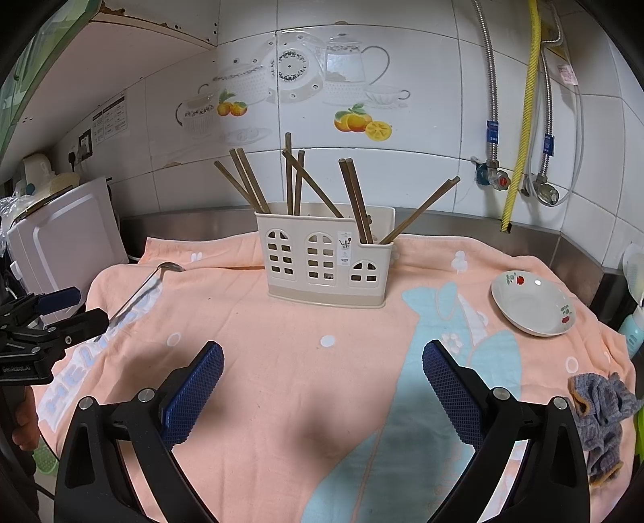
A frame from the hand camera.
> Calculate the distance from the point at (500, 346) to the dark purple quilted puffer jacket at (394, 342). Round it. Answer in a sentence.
No dark purple quilted puffer jacket in view, so I can't say.
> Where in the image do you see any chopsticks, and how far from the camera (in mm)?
(298, 181), 272 mm
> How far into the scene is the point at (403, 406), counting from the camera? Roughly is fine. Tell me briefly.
Close to 230 mm.
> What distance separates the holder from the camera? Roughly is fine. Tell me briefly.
346 mm from the camera.
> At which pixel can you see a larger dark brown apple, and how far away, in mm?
I don't see the larger dark brown apple anywhere in the frame.
